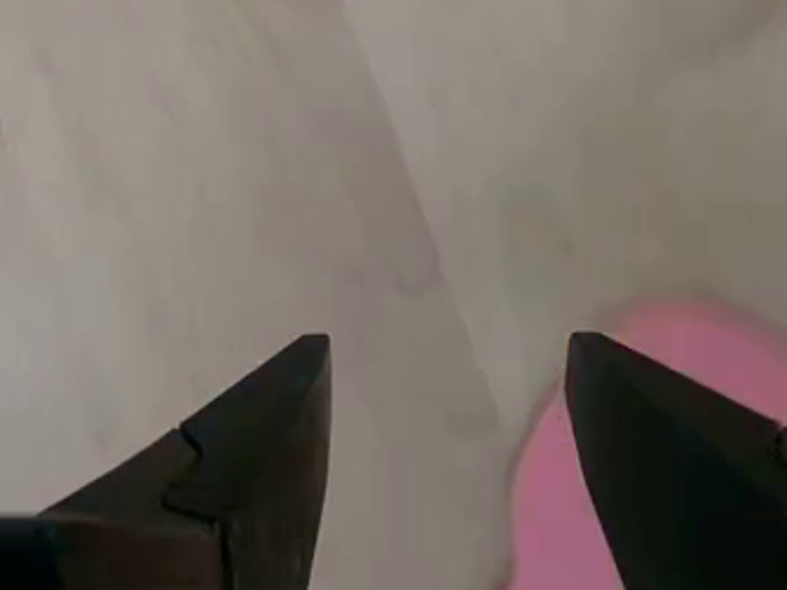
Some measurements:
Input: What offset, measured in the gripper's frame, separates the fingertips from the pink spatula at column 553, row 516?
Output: 2.5 centimetres right, 5.0 centimetres down and 2.6 centimetres forward, relative to the hand.
